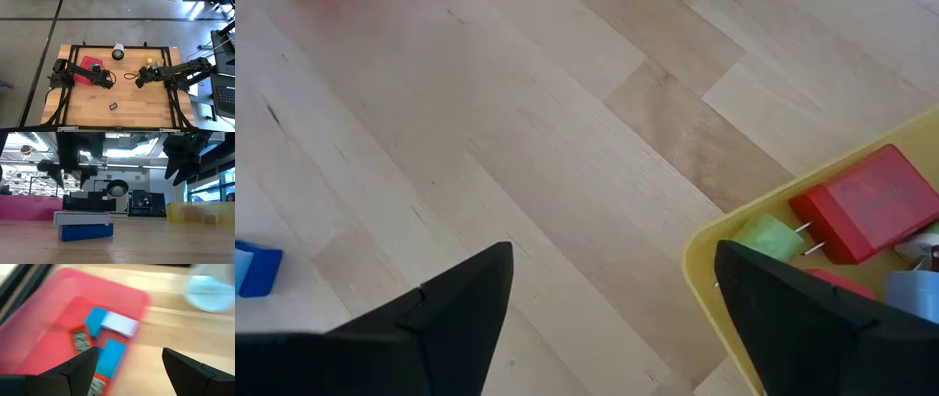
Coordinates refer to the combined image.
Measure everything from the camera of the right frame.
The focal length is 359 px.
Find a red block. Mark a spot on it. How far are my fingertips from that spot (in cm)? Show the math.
Where the fingertips would meet: pixel (620, 260), depth: about 10.9 cm
Red block: pixel (863, 204), depth: about 18.9 cm
Forward = object depth - fingertip depth = 18.9 - 10.9 = 8.0 cm
Right of the fingertips: about 13.7 cm
Down from the fingertips: about -1.6 cm
Distance = sqrt(forward^2 + right^2 + down^2) = sqrt(8.0^2 + 13.7^2 + (-1.6)^2) = 15.9 cm
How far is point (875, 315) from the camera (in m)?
0.062
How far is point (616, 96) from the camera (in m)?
0.252
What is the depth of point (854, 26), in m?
0.236
